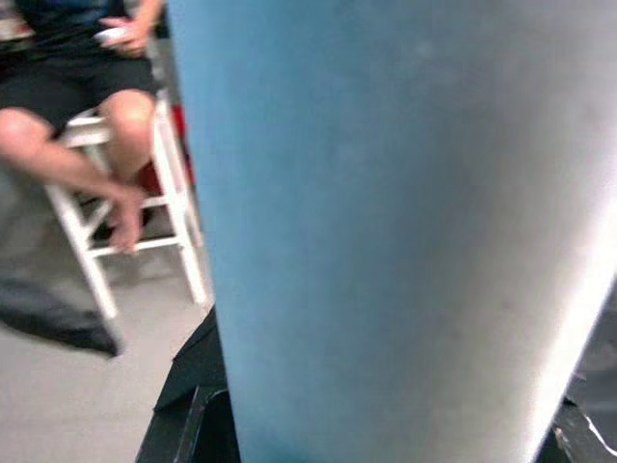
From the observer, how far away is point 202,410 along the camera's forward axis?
61 mm

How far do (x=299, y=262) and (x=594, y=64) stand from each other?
0.119 feet

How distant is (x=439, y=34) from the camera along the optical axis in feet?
0.117

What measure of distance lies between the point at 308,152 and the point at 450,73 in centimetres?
1.6

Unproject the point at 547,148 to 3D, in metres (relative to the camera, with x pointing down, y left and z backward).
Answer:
(-0.008, -0.024, -0.039)

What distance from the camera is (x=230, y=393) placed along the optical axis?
61mm

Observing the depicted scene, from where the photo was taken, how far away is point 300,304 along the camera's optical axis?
0.164 ft

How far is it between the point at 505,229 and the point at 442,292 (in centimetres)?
1.0

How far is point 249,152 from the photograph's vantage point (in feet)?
0.145

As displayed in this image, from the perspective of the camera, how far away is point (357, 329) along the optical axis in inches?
1.93

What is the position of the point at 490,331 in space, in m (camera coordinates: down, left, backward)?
(0.013, -0.022, -0.048)

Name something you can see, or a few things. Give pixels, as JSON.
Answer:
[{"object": "white stool", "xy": [168, 241]}, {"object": "person", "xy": [57, 106]}]

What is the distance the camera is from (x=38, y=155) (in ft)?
3.163

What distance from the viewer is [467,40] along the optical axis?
0.117ft

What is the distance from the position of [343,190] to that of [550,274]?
0.027 metres
